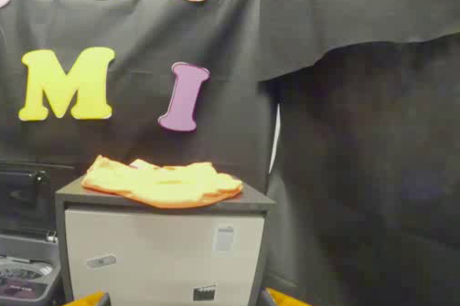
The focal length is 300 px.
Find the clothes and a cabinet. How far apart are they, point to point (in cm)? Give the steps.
Clothes: at (162, 183), depth ≈ 54.2 cm
Cabinet: at (164, 305), depth ≈ 54.6 cm
Gap in the image plane ≈ 28.5 cm
Depth gap = 54.6 − 54.2 = 0.4 cm
Distance = √(gap in the image plane² + depth gap²) = √(28.5² + 0.4²) = 28.5 cm
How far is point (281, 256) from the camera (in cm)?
102.9
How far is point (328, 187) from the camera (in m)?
0.789
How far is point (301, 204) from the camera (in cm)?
93.6
